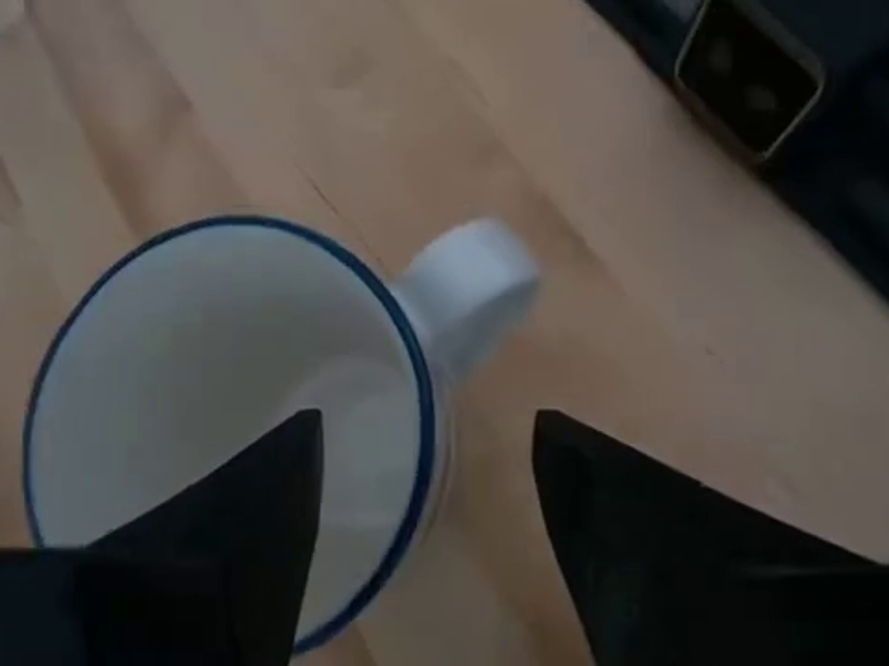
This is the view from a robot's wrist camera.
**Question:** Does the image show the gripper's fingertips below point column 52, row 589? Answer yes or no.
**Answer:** No.

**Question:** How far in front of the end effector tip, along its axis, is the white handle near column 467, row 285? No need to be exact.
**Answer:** About 2 cm along the axis.

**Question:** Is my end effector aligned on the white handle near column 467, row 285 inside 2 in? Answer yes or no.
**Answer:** Yes.

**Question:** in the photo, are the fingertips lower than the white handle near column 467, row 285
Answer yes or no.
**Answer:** Yes.

